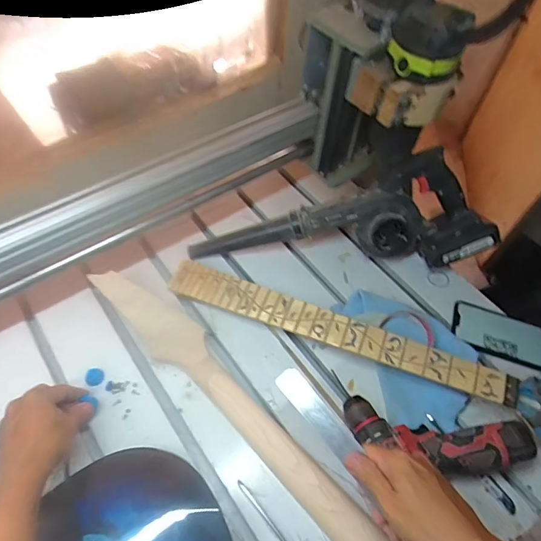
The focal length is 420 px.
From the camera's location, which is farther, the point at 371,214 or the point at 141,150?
the point at 141,150

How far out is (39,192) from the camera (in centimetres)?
75.5

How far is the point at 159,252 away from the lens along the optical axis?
0.70 metres

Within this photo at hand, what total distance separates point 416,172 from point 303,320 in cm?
28.1

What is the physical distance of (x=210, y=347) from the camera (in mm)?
621

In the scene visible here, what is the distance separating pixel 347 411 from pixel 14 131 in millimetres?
893

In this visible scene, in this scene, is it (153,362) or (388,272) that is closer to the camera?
(153,362)

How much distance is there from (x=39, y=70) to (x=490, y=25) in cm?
100.5

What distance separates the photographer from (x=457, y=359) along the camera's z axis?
57.4 centimetres

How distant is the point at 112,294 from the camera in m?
0.59

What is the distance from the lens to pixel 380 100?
0.51m

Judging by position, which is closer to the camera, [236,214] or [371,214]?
[371,214]

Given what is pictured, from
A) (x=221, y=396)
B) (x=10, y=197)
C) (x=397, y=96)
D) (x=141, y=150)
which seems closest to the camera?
(x=397, y=96)

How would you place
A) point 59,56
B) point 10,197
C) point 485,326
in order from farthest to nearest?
point 59,56 > point 10,197 > point 485,326

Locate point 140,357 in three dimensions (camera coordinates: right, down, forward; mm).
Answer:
(-189, 127, 600)

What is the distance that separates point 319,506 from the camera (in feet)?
1.64

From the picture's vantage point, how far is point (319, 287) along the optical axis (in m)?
0.69

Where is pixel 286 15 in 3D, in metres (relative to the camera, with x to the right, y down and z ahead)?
(0.033, -0.533, 0.880)

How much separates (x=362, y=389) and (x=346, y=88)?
0.40 m

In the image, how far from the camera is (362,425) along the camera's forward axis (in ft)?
1.75

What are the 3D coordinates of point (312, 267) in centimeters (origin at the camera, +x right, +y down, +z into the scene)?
(7.0, -0.5, 70.6)

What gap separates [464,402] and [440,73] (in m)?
0.42

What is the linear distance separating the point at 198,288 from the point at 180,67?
512 mm
